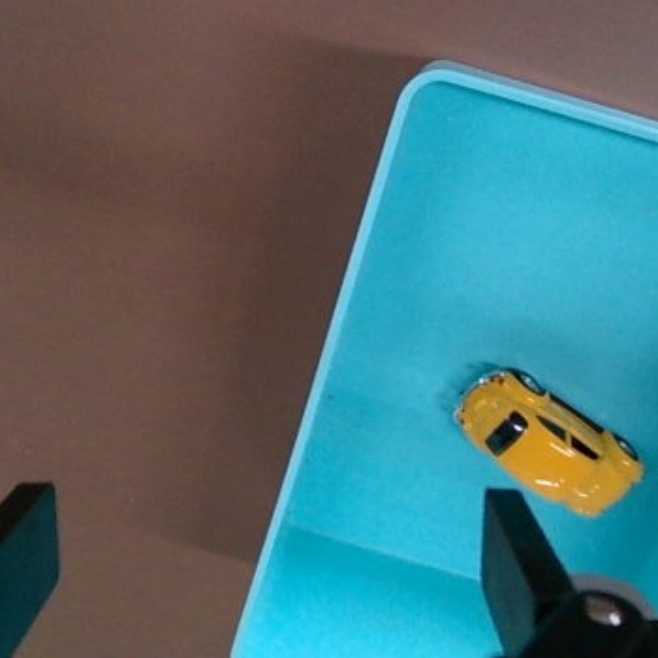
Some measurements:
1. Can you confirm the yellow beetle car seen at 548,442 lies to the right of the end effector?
Yep.
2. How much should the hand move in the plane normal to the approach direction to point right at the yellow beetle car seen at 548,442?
Right by 129 mm, down by 70 mm.
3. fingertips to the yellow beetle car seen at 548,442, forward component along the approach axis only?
205 mm.
